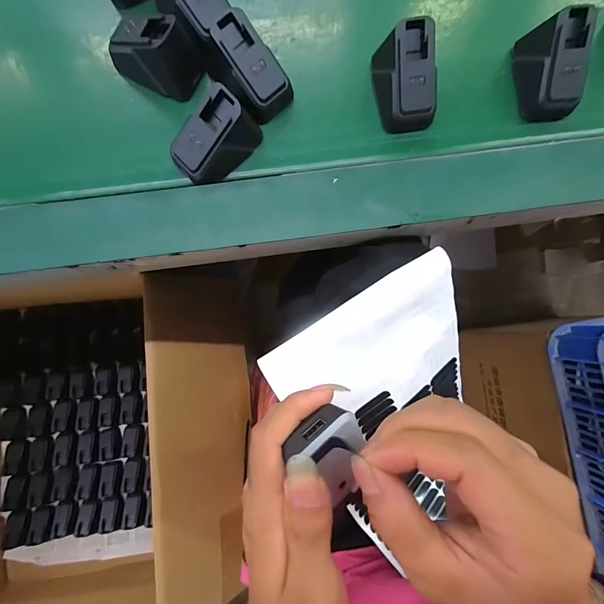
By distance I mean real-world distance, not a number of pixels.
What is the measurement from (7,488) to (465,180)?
954 millimetres

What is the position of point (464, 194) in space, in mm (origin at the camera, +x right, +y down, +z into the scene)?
(133, -87, 274)

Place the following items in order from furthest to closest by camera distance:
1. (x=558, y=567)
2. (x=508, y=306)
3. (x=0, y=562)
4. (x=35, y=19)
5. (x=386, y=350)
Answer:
(x=35, y=19) → (x=508, y=306) → (x=0, y=562) → (x=386, y=350) → (x=558, y=567)

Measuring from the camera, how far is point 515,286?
102.5 cm

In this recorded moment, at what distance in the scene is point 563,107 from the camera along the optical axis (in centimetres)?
27.0

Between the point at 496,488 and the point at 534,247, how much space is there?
1110mm

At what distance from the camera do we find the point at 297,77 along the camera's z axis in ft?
0.915

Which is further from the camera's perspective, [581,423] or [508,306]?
[508,306]

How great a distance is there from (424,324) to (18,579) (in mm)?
993

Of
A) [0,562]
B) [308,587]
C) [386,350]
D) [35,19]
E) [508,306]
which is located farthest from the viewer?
[35,19]

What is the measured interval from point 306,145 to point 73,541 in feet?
2.868

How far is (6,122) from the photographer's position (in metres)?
1.543

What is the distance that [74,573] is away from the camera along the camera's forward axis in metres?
0.758

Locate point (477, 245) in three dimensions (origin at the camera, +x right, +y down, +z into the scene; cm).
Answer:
(50.5, -16.1, 96.4)

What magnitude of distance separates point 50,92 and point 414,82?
6.875 feet

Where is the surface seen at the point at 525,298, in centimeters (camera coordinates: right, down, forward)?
(67.6, -0.8, 101.3)

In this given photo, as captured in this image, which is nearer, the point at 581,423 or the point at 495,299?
the point at 581,423

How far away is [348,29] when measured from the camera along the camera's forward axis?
0.284m

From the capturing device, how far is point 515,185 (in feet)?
0.914

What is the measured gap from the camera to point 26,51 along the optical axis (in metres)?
1.435

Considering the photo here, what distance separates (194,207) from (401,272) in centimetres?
17.2

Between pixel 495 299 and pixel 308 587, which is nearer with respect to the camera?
pixel 308 587

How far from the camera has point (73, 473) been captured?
0.674m
